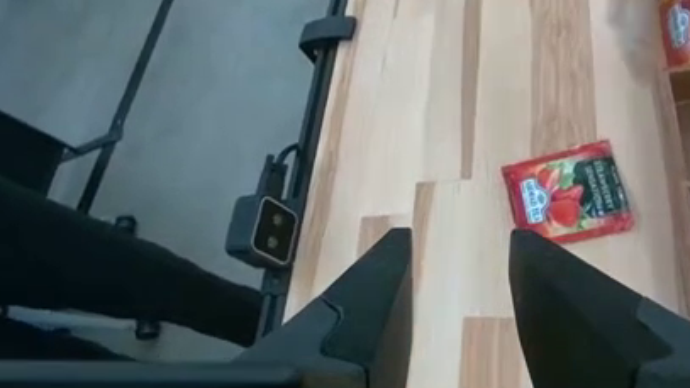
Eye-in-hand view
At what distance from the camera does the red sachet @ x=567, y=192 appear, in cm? 36.9 cm
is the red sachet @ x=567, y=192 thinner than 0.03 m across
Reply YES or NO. NO
